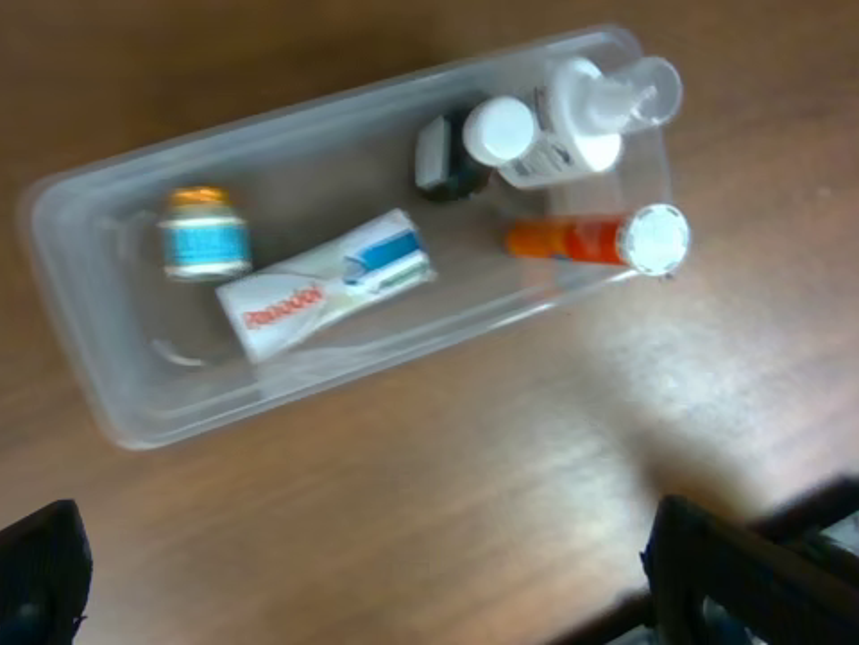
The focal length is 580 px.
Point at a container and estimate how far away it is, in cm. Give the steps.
Pixel: (310, 163)
Edges: (318, 100), (399, 362)
Span in the image = √((399 − 318)² + (362 − 100)²) = 274 px
Actual span ≈ 17.6 cm
Distance from the camera = focal length × actual span ÷ span in the image = 580 × 17.6 ÷ 274 = 37.3 cm
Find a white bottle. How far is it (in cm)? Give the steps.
Pixel: (593, 106)
Edges: (550, 76), (618, 157)
Span in the image = √((618 − 550)² + (157 − 76)²) = 106 px
Actual span ≈ 5.4 cm
Distance from the camera = focal length × actual span ÷ span in the image = 580 × 5.4 ÷ 106 = 29.5 cm
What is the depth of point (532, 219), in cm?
40.7
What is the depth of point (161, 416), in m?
0.371
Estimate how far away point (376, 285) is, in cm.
34.7
